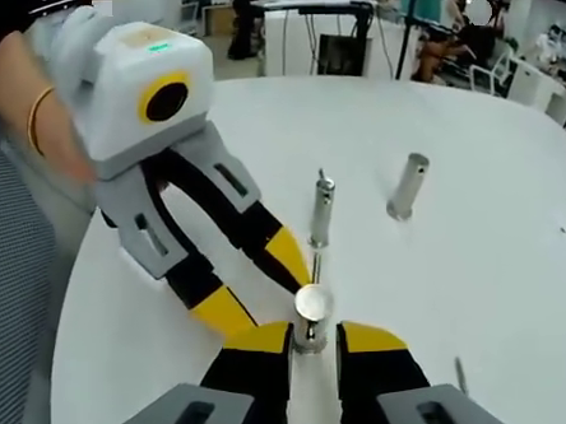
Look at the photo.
Operator: Give the pixel coordinates of a short upright metal pin.
Robot: x=314, y=320
Operator: which is deeper the spot at pixel x=450, y=357 or the spot at pixel x=465, y=233
Robot: the spot at pixel x=465, y=233
Operator: What's the distance to the spot at pixel x=137, y=220 from the camera position?
Robot: around 0.123 metres
